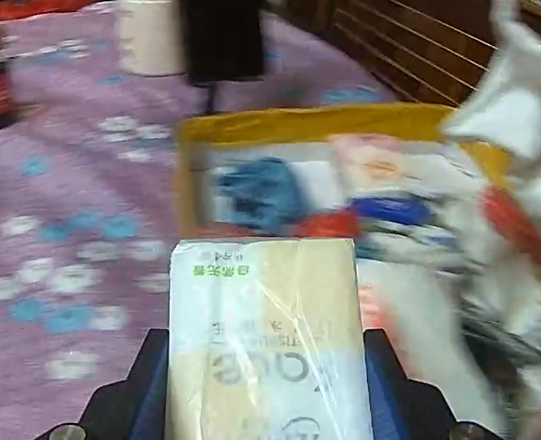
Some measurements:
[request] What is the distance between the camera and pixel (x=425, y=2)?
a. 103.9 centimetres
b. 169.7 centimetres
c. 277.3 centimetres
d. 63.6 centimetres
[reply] a
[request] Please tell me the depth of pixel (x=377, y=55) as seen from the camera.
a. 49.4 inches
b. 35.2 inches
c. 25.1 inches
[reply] a
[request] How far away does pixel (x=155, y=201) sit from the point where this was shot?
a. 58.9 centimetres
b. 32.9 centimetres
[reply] b
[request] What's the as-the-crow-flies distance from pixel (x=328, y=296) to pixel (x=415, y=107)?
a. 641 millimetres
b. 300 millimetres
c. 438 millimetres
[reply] b
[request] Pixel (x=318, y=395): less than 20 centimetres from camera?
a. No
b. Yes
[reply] b
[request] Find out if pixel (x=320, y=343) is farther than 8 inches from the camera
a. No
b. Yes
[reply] a
